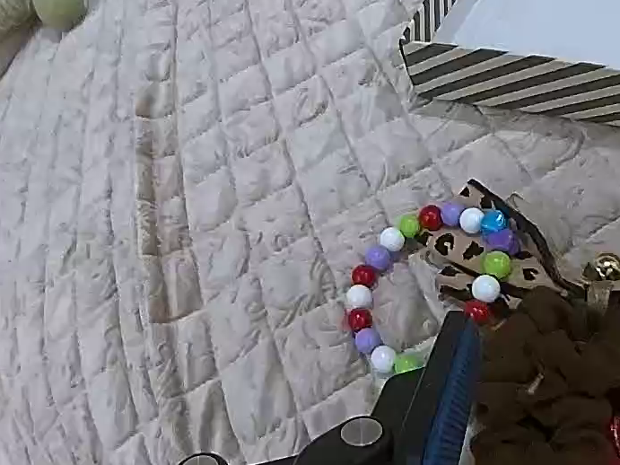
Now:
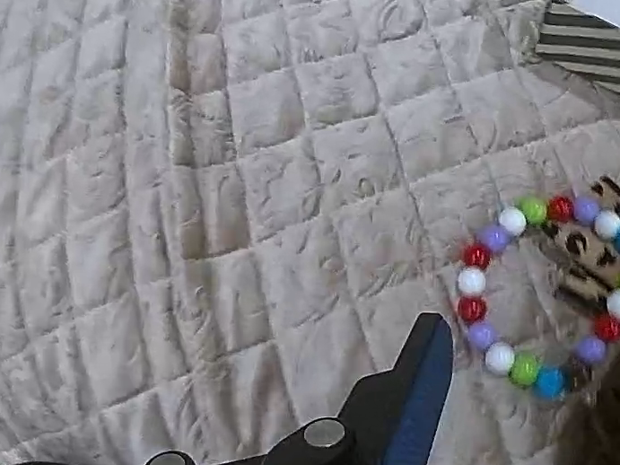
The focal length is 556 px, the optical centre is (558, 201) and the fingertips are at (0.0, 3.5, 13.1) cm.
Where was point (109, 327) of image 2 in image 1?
[106, 388]
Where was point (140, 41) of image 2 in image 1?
[118, 173]
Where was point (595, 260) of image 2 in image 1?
[461, 255]
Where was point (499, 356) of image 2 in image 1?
[380, 358]
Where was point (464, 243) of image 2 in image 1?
[354, 268]
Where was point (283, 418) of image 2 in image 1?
[225, 438]
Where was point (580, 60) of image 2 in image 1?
[454, 87]
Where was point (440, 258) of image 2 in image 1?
[340, 286]
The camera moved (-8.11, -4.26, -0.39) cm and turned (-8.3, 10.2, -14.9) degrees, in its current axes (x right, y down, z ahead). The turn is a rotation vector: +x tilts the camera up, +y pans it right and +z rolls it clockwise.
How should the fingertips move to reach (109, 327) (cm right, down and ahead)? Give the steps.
In image 1: (106, 388)
Lens distortion: too large to triangulate
Estimated depth: about 14.6 cm
Right of the camera: about -16.0 cm
Down from the camera: about 4.5 cm
Offset = (right, down, depth) - fingertips = (-16.0, 4.5, 14.6) - (0.0, 3.5, 13.1) = (-16.0, 1.0, 1.5) cm
Between the fingers? no
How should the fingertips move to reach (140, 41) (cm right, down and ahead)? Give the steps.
In image 1: (118, 173)
Lens distortion: too large to triangulate
Estimated depth: about 18.8 cm
Right of the camera: about -18.6 cm
Down from the camera: about -7.1 cm
Offset = (right, down, depth) - fingertips = (-18.6, -7.1, 18.8) - (0.0, 3.5, 13.1) = (-18.6, -10.6, 5.7) cm
Between the fingers? no
